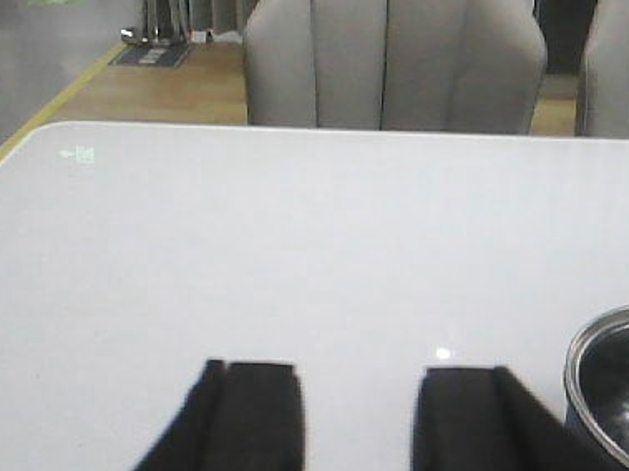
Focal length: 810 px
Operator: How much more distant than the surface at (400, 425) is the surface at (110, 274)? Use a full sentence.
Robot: Subtracting the depth of the surface at (400, 425) from that of the surface at (110, 274) gives 14.8 centimetres.
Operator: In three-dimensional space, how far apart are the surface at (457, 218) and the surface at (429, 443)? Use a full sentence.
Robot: The Euclidean distance from the surface at (457, 218) to the surface at (429, 443) measures 65.1 centimetres.
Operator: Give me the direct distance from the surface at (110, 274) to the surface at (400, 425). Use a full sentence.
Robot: As the crow flies, the surface at (110, 274) to the surface at (400, 425) is 26.9 centimetres.
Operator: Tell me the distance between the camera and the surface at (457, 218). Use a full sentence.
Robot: The surface at (457, 218) has a depth from the camera of 73.9 centimetres.
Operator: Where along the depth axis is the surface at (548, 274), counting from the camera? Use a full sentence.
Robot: From the viewpoint of this photo, the surface at (548, 274) is 65.1 centimetres away.
